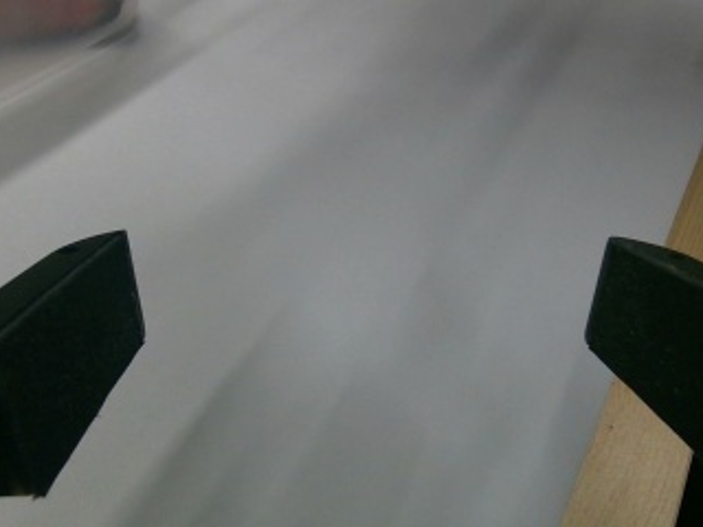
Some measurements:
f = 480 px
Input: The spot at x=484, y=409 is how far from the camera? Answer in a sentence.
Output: Its depth is about 132 millimeters.
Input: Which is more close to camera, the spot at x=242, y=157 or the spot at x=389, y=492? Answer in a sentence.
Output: I'd say the spot at x=389, y=492.
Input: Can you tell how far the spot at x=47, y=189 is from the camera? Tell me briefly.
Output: Estimated at 161 millimeters.
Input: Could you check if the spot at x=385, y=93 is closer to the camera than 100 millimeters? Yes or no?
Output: no
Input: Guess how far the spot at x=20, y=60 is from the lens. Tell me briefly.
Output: Estimated at 182 millimeters.
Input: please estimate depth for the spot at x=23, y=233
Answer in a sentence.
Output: Its depth is about 150 millimeters.
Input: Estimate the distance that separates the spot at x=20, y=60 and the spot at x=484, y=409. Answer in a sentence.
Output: The distance is about 212 millimeters.
